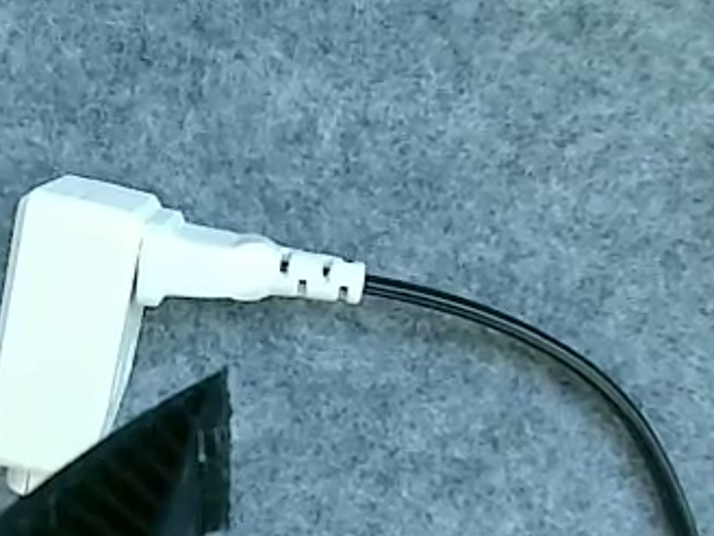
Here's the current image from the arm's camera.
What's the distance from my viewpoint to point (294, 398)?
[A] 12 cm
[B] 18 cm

B

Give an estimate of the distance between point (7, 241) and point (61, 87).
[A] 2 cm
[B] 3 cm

B

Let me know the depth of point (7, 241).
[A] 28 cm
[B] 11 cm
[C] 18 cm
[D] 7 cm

C

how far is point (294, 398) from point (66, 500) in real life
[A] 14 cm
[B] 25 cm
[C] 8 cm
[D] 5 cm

C

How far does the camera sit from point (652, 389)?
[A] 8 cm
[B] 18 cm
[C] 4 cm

B

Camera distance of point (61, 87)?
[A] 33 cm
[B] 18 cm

B

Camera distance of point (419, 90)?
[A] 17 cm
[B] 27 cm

A

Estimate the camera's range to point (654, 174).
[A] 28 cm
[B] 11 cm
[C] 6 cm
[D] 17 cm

D

